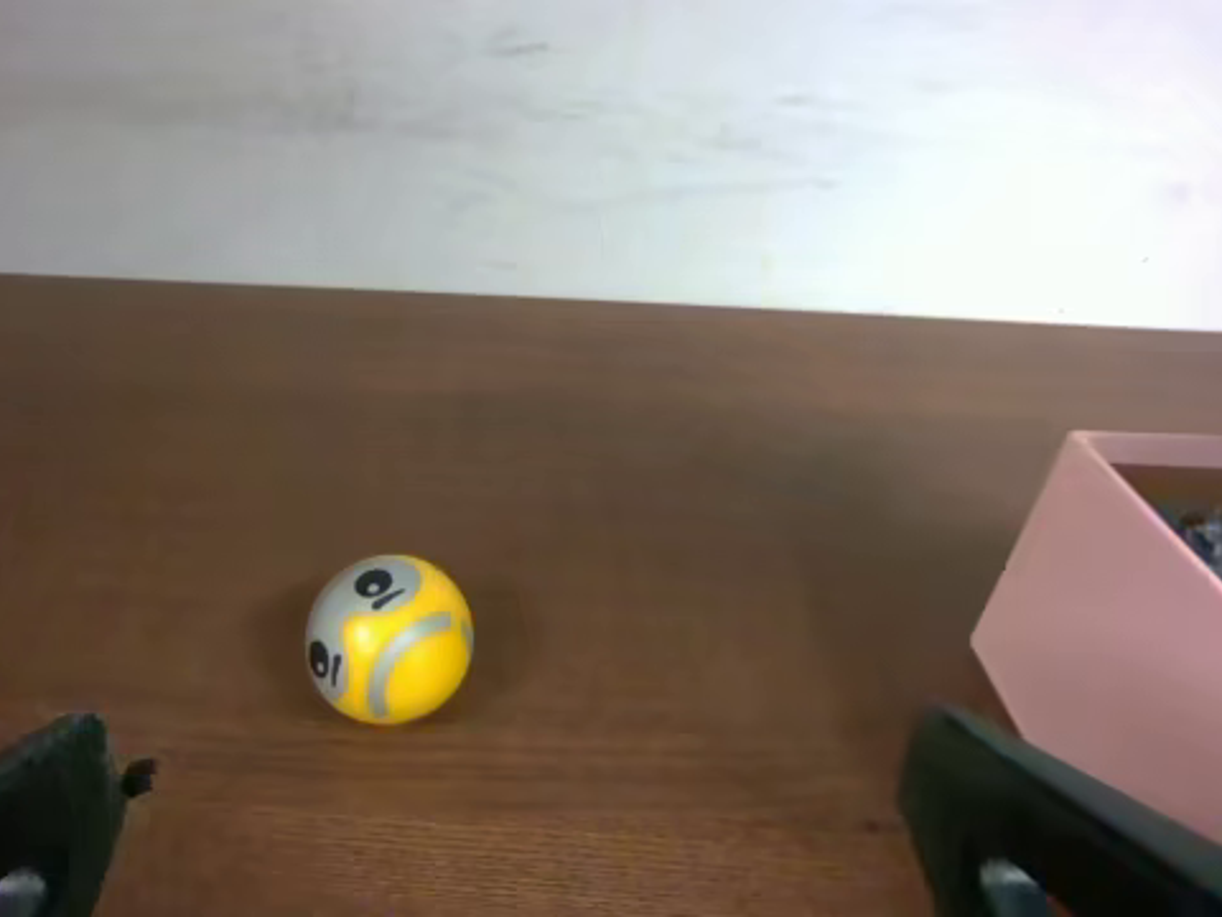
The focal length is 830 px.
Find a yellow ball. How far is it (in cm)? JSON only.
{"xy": [390, 622], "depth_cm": 27.4}
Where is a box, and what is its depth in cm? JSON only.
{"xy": [1154, 686], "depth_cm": 21.3}
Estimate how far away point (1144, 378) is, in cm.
53.9
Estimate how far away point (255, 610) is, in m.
0.34
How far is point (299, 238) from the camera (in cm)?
60.7
